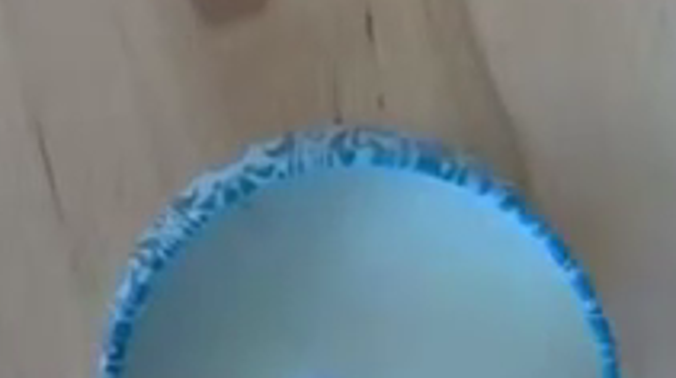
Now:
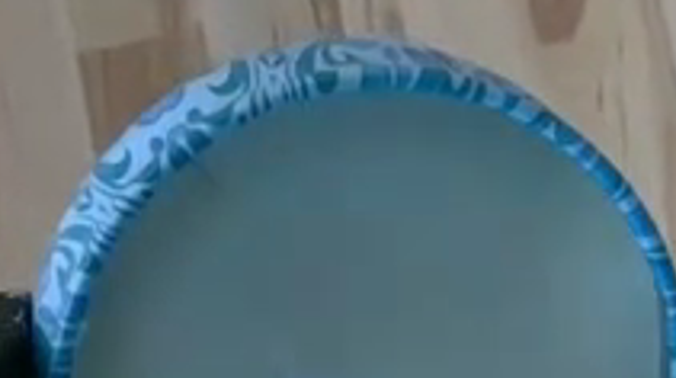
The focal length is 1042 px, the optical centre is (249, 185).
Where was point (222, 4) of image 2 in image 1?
out of view
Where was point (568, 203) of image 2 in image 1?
moved
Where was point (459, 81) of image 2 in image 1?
moved
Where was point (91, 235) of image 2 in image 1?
moved
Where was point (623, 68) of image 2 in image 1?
[379, 63]
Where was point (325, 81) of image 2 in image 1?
moved
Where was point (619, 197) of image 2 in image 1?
moved
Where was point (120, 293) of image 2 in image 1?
moved
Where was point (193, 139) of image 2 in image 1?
moved
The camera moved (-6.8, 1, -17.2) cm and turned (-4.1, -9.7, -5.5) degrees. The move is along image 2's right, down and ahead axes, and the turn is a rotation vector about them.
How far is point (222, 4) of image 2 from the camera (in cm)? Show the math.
Same point in image 1: out of view, so can't triangulate
Depth ≈ 33.5 cm
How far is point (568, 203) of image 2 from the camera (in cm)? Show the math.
Same point in image 1: it moved, so can't triangulate
Depth ≈ 9.5 cm
